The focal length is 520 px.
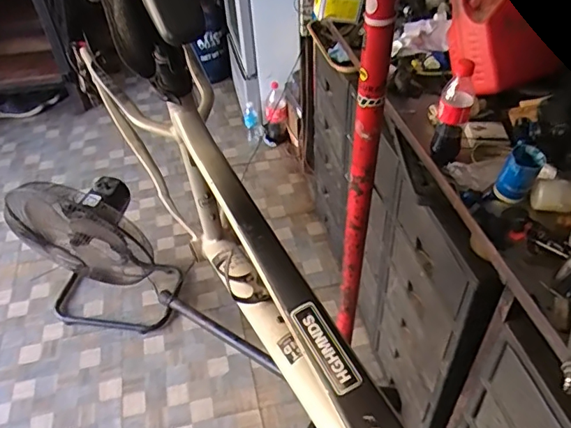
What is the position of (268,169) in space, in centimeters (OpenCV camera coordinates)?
(-7.7, -20.0, 232.8)

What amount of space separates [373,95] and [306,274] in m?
1.22

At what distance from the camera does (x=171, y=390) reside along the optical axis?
1.54 meters

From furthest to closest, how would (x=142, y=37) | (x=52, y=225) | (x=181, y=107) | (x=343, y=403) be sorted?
(x=52, y=225), (x=181, y=107), (x=142, y=37), (x=343, y=403)

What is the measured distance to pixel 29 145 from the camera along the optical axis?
2.34m

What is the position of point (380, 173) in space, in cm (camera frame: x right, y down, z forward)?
(22.8, -9.8, 124.1)

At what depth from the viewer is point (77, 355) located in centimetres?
164.5

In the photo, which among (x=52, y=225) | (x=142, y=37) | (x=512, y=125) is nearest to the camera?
(x=142, y=37)

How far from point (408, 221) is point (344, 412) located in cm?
78.9

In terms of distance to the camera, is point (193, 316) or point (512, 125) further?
point (193, 316)

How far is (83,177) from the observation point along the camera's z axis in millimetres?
2296

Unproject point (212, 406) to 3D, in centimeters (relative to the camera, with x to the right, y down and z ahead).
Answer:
(-21.3, 56.3, 150.3)

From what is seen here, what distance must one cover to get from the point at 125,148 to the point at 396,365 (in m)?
1.56

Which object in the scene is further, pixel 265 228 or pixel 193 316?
pixel 193 316

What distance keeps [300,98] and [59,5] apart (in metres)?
1.20

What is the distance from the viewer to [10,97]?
240.9 cm

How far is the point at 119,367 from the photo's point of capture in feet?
5.30

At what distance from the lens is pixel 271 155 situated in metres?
2.33

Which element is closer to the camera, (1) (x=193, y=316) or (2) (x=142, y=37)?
(2) (x=142, y=37)

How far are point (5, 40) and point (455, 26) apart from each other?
2.00 metres

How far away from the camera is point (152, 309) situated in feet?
5.75

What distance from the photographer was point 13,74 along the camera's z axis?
92.37 inches

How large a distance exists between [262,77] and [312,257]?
841mm
